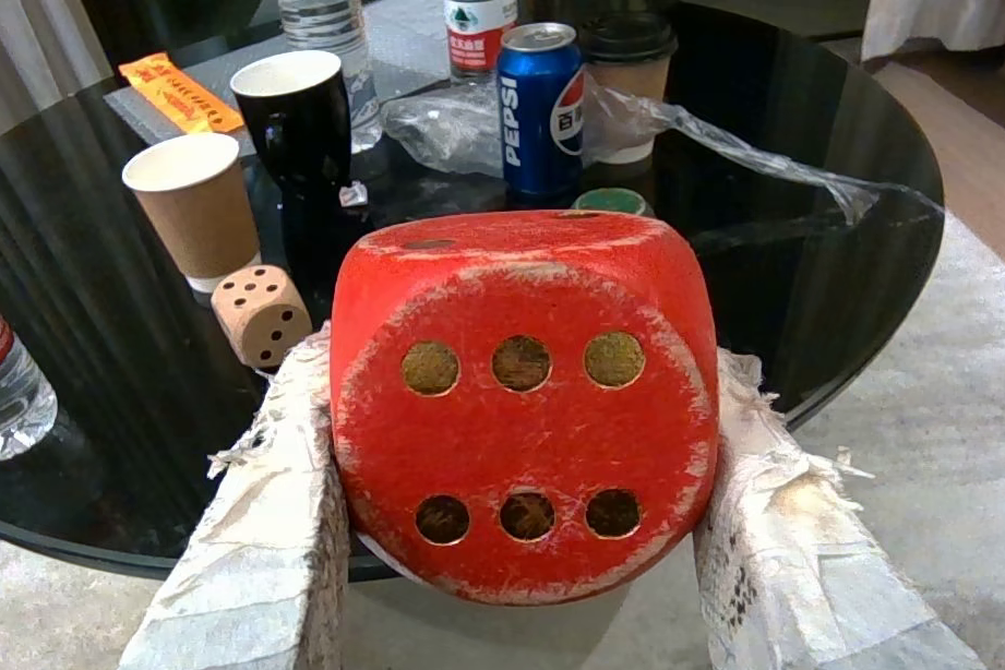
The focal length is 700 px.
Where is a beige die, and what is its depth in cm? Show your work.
Pixel: (262, 316)
Edges: (226, 335), (302, 297)
Apparent span = sqrt((302 - 226)^2 + (335 - 297)^2) = 85 px
Real span ≈ 5.3 cm
Depth = focal length * real span / apparent span = 700 * 5.3 / 85 = 43.6 cm
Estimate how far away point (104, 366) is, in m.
0.488
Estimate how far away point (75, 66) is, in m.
1.535
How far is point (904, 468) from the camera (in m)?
0.864
